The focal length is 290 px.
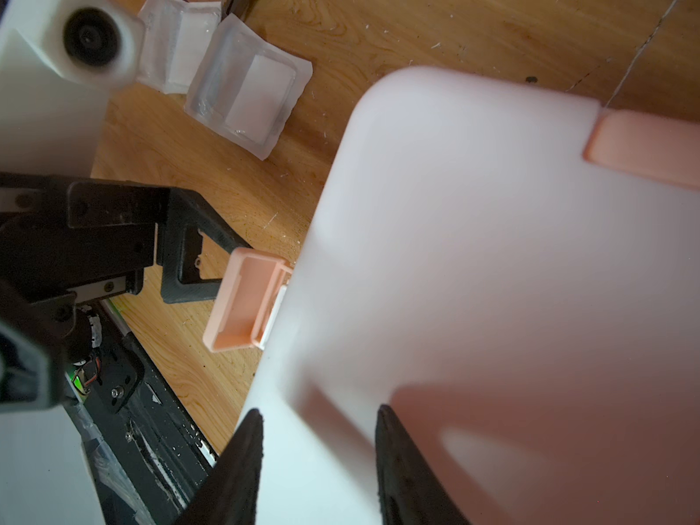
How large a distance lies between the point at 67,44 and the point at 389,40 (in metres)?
0.241

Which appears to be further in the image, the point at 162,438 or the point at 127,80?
the point at 162,438

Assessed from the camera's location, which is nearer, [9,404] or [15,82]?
[9,404]

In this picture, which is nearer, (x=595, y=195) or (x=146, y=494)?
(x=595, y=195)

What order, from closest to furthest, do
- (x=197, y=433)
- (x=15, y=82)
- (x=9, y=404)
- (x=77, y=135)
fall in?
1. (x=9, y=404)
2. (x=15, y=82)
3. (x=77, y=135)
4. (x=197, y=433)

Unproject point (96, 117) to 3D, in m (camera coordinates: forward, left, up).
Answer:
(0.121, 0.115, 0.061)

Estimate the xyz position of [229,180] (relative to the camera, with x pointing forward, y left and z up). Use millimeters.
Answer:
(299, 130, 82)

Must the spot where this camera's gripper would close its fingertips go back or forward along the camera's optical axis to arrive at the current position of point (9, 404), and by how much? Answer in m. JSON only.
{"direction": "back", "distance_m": 0.028}

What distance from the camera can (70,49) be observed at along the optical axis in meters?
0.093

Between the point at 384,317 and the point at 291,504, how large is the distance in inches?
2.84

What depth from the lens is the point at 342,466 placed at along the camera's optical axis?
0.101 m

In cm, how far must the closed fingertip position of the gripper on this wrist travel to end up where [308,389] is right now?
1.2

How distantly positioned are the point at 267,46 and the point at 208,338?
0.937ft

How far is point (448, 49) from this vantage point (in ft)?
0.809

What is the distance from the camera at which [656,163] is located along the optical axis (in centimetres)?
8.0

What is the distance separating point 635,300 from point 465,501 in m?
0.069

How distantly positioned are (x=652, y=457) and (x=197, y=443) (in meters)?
0.355

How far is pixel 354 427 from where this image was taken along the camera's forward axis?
10.0 centimetres

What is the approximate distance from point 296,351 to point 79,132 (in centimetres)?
13.2

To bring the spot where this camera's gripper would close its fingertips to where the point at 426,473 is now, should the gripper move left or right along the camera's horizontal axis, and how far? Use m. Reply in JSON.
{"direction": "right", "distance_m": 0.026}

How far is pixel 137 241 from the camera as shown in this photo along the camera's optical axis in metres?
0.154

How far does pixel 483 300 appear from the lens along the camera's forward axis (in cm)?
9.1

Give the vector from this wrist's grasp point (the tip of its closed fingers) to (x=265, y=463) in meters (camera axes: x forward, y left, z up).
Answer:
(0.013, 0.023, -0.021)

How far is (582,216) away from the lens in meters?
0.085

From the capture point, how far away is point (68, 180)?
4.64 inches

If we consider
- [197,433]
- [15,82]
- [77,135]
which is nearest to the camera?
[15,82]

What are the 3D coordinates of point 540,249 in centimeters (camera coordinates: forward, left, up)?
(8.7, -5.2, 0.3)
